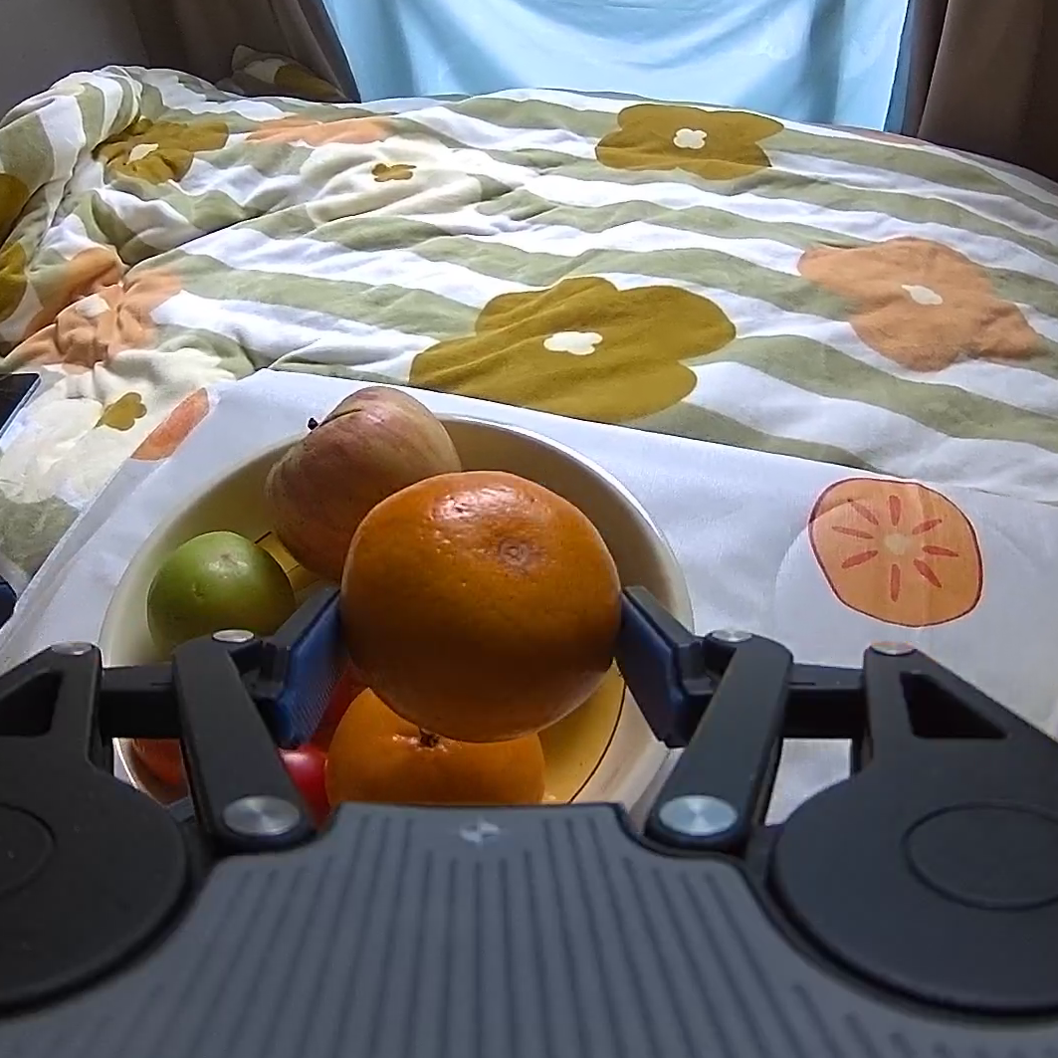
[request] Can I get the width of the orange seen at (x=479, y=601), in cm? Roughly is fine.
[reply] roughly 5 centimetres
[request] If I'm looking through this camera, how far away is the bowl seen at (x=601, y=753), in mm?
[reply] roughly 209 millimetres
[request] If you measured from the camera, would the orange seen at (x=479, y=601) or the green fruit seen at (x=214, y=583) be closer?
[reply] the orange
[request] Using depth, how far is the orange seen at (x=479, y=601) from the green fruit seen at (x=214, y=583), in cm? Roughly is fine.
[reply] roughly 14 centimetres
